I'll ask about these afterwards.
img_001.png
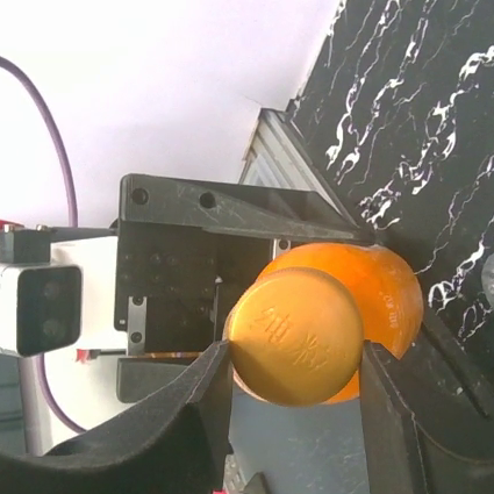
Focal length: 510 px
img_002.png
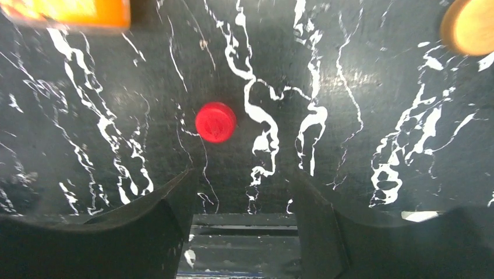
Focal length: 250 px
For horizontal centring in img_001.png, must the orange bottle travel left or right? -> left
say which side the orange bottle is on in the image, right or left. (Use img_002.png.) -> left
